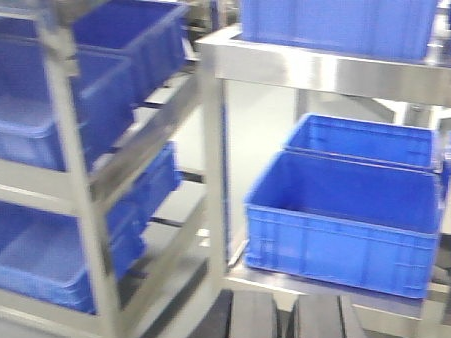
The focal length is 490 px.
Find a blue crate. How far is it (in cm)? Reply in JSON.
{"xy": [381, 29], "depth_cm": 75.2}
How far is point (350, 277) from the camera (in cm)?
103.9
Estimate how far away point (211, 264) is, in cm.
107.0
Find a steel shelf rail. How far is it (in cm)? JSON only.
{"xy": [79, 194], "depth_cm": 101.1}
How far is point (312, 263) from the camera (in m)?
1.050
